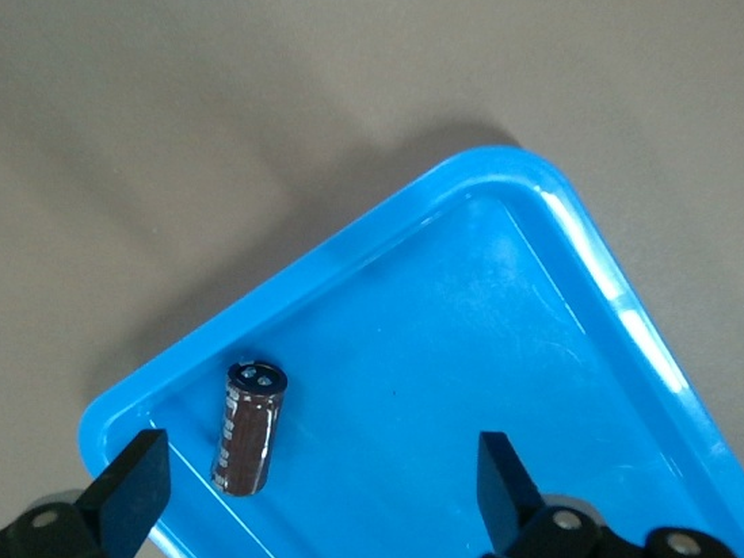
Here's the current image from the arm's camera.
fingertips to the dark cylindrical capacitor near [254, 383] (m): 0.09
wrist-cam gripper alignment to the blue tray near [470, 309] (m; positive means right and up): 0.06, 0.03
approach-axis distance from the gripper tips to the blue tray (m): 0.09
